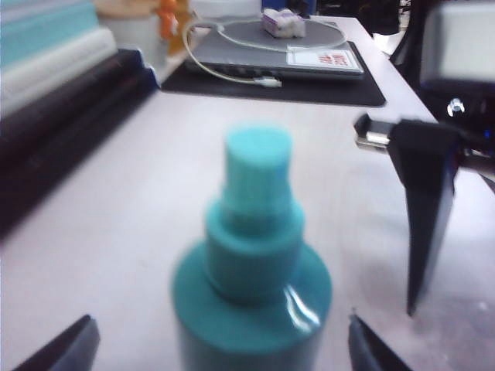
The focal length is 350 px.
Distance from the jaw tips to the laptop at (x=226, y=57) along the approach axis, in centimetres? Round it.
The laptop at (x=226, y=57): 42 centimetres.
